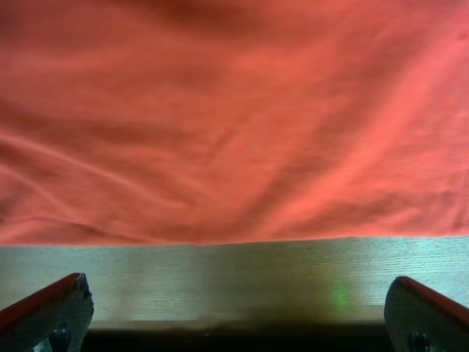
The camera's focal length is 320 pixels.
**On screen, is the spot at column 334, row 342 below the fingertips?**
yes

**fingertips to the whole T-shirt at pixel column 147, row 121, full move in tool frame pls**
left: 51 mm, up: 25 mm, forward: 99 mm

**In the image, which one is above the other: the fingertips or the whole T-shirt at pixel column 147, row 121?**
the whole T-shirt at pixel column 147, row 121

